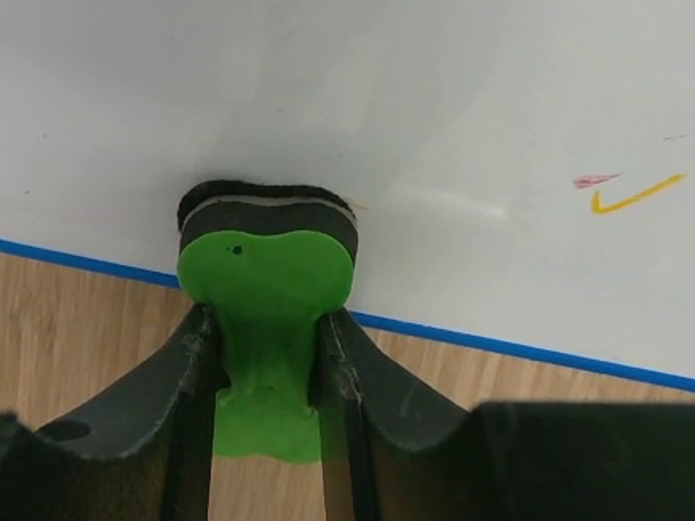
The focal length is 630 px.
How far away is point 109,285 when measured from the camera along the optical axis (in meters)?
0.195

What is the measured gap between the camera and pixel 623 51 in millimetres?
115

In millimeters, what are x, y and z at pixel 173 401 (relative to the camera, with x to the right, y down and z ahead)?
(-24, 20, 85)

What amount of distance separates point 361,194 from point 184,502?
0.268 feet

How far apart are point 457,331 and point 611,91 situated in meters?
0.080

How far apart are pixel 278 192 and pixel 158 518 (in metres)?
0.089

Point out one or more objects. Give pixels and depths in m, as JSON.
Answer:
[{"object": "green eraser", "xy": [264, 269], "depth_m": 0.125}]

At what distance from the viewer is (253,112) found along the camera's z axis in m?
0.131

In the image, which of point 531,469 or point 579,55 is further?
point 579,55

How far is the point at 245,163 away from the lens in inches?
5.54

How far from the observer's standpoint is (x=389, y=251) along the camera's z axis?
6.19 inches

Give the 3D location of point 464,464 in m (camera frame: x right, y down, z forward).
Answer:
(0.008, 0.014, 0.043)

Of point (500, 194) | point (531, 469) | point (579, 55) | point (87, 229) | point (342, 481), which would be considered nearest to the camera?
point (531, 469)

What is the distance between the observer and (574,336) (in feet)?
0.580

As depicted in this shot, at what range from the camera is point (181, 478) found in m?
0.079

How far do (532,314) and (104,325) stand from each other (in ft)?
0.428

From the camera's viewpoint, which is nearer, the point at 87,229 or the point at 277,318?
the point at 277,318

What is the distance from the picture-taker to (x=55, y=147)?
143 millimetres
